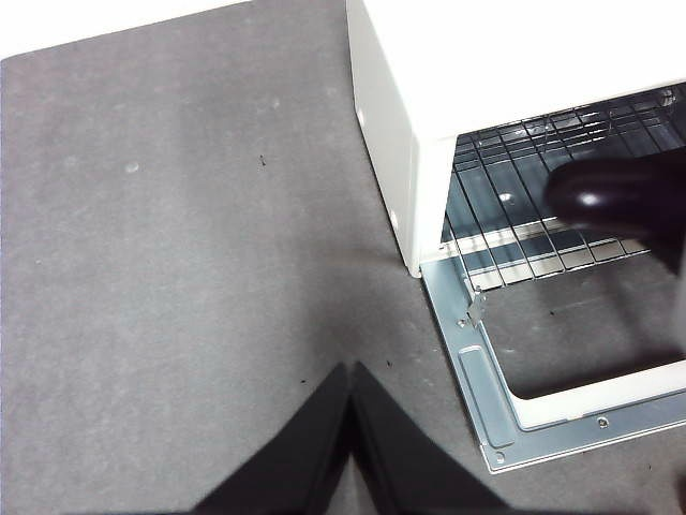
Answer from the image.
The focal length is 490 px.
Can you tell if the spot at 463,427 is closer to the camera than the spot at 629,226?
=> No
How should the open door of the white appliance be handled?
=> Move it gently by its edge and avoid pressing down on it while it is open.
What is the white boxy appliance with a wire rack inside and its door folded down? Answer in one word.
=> Oven
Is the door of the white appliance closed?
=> No, the door is open.
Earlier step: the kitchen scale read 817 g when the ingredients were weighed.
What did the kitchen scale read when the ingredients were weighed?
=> The kitchen scale read 817 g.
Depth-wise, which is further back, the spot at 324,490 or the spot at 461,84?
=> The spot at 461,84
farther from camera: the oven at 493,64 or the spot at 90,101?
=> The spot at 90,101
